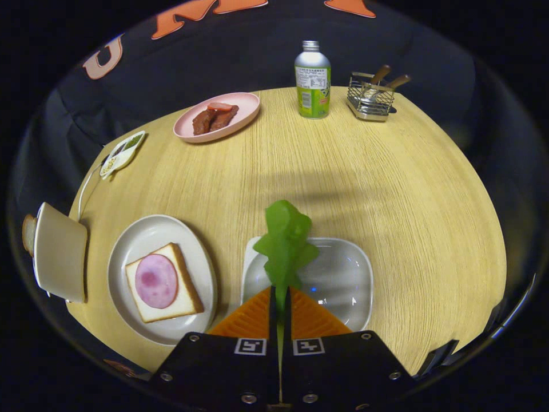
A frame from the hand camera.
How far is the surface at (164, 220) from the surface at (300, 333)?
22.4 cm.
Say the depth of the surface at (315, 125).
31.0 cm.
How far away does the surface at (223, 335) sit from the point where this was shot?
7.3 cm.
